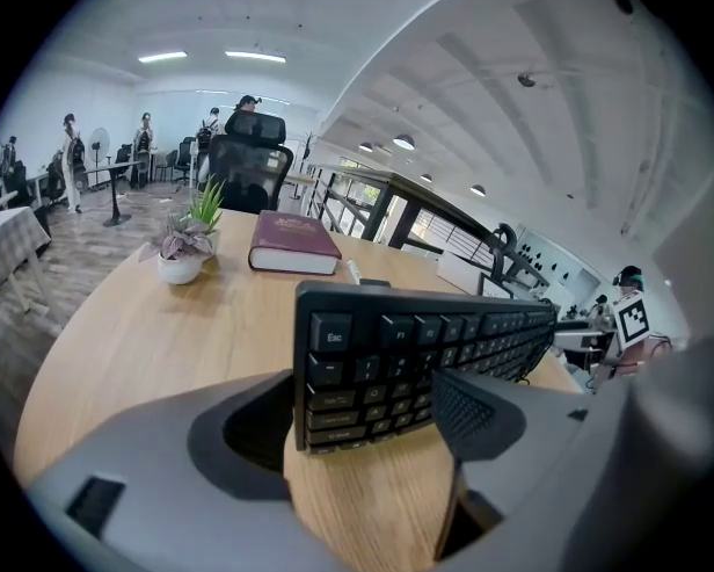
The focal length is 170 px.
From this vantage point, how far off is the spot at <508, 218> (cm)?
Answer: 412.7 cm
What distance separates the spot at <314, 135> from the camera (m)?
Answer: 3.558 m
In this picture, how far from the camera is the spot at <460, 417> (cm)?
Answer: 5.7 cm
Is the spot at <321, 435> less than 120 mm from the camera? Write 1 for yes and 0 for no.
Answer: 1
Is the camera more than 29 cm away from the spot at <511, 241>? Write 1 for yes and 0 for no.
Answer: 1
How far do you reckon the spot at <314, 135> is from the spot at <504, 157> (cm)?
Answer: 510.2 cm
